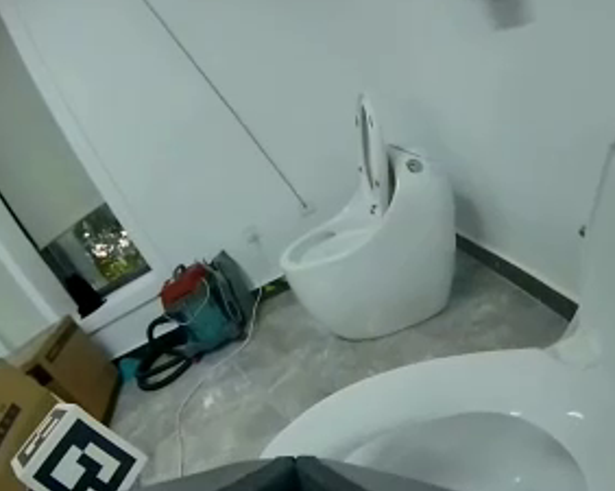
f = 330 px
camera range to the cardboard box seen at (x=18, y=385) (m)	1.0
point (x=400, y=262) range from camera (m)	1.1
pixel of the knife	Not in this picture.
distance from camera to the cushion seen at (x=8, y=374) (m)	Not found.
